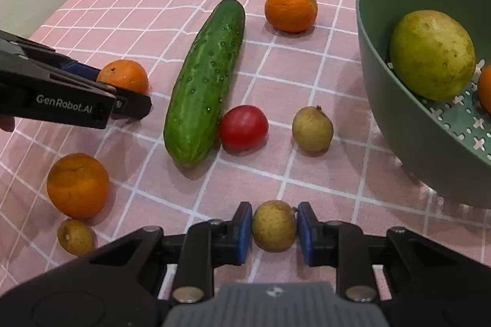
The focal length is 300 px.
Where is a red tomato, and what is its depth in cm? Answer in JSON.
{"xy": [243, 128], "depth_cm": 18.0}
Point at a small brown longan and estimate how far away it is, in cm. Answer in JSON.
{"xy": [274, 226], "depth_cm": 13.7}
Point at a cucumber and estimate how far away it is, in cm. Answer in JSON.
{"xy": [207, 80], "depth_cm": 18.4}
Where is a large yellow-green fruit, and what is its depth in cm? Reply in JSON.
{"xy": [431, 54], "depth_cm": 16.8}
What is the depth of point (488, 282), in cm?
5.0
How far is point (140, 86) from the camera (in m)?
0.20
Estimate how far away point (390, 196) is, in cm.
17.4
